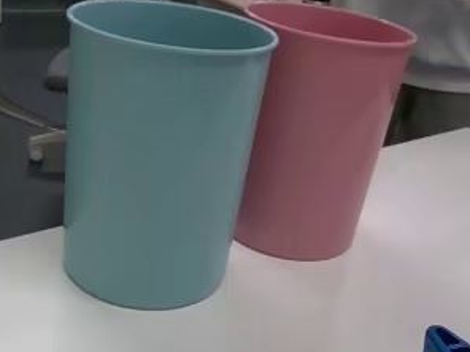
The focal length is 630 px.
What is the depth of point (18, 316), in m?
0.443
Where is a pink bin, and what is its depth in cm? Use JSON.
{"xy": [327, 99], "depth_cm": 49.8}
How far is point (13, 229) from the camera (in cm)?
202.0
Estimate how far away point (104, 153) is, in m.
0.419
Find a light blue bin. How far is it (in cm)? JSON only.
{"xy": [161, 127], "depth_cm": 40.0}
